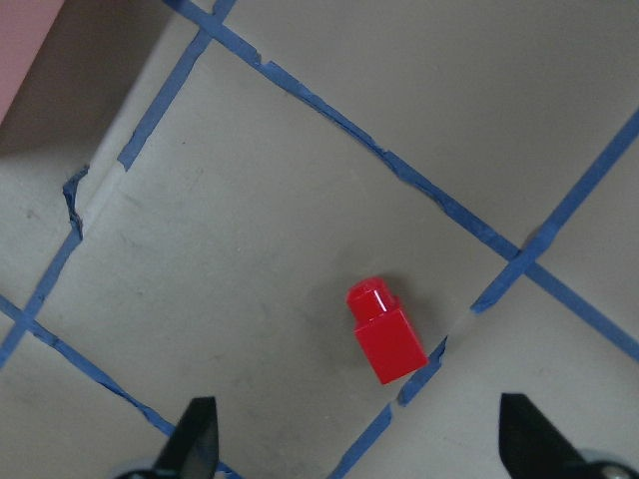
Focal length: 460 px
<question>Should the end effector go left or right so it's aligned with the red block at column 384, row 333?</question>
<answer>Right.</answer>
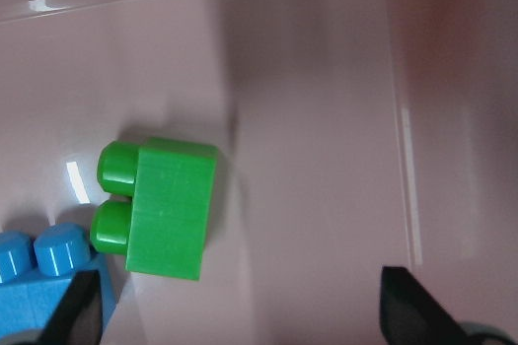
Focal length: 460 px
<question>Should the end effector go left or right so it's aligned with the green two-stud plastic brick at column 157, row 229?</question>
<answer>Left.</answer>
